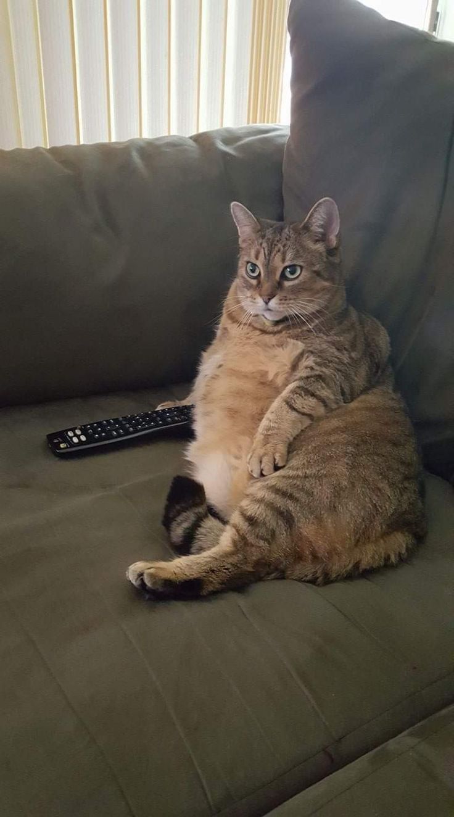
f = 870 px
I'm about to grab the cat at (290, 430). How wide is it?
roughly 0.224 m
